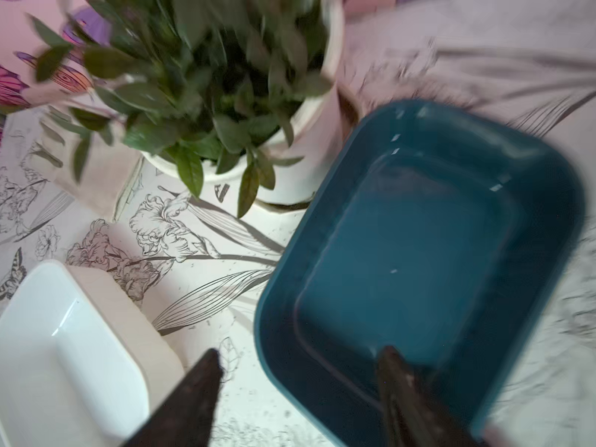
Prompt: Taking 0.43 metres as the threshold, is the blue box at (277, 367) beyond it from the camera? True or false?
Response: False

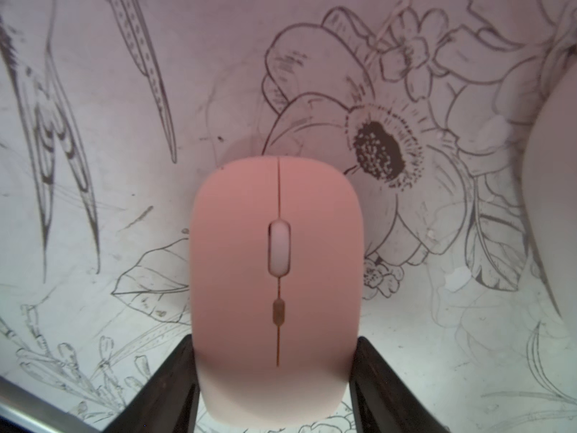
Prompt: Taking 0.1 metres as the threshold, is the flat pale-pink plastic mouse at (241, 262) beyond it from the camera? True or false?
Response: False

